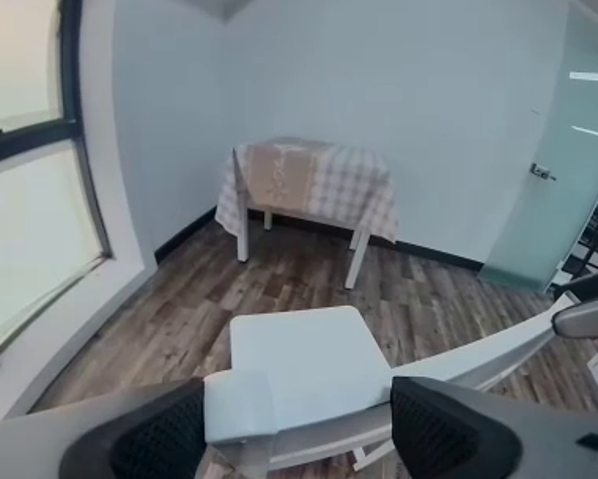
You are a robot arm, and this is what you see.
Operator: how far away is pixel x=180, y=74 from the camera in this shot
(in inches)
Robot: 47.9 inches or so.
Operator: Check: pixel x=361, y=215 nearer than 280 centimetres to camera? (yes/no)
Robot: Yes.
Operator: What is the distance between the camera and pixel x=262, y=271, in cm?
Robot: It's about 149.8 centimetres away.
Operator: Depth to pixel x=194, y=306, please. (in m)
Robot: Pixel x=194, y=306 sits about 1.178 metres away.
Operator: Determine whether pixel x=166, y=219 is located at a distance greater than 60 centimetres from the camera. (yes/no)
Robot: Yes.
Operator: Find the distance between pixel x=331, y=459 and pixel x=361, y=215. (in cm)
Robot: It's about 108.4 centimetres.
